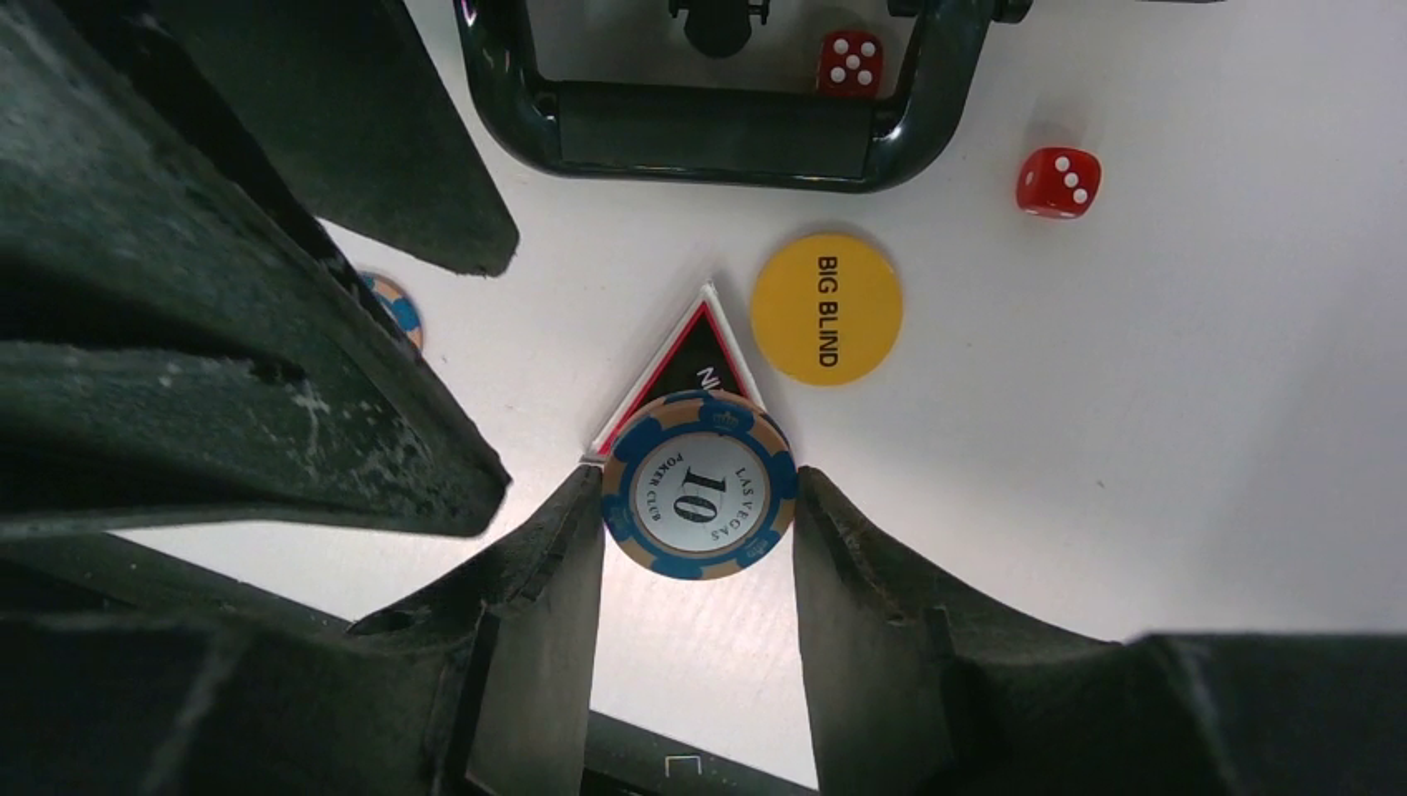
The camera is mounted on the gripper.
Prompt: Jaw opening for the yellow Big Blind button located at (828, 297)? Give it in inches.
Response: 1.9 in.

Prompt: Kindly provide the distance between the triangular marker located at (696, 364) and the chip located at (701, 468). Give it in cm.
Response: 8.7 cm.

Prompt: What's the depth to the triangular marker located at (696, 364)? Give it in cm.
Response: 22.4 cm.

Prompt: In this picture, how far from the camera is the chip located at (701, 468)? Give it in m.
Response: 0.141 m.

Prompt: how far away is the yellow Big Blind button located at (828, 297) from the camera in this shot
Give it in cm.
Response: 22.5 cm.

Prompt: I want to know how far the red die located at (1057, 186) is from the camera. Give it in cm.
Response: 20.7 cm.

